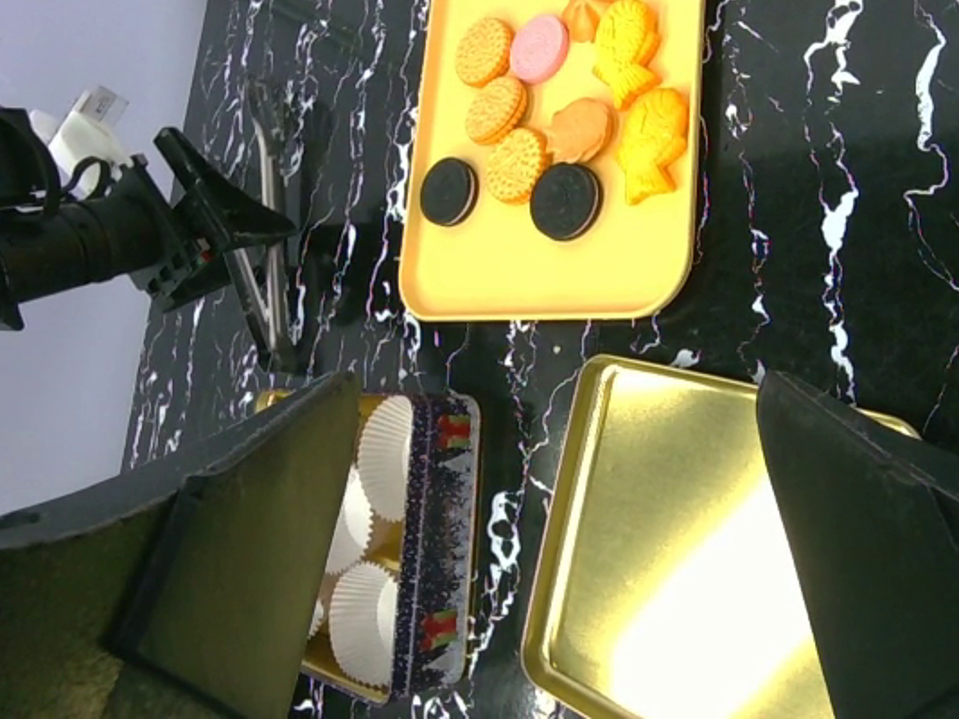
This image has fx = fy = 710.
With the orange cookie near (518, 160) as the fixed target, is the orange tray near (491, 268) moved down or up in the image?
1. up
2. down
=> 1.
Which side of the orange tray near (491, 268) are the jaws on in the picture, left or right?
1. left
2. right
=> 2.
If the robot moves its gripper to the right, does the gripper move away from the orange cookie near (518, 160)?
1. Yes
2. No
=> 1.
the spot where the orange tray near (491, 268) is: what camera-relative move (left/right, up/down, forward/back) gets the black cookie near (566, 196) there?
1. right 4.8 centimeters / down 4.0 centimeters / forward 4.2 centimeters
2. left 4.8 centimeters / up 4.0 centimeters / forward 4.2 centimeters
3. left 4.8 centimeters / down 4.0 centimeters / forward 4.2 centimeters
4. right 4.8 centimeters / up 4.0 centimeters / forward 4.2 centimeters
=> 3.
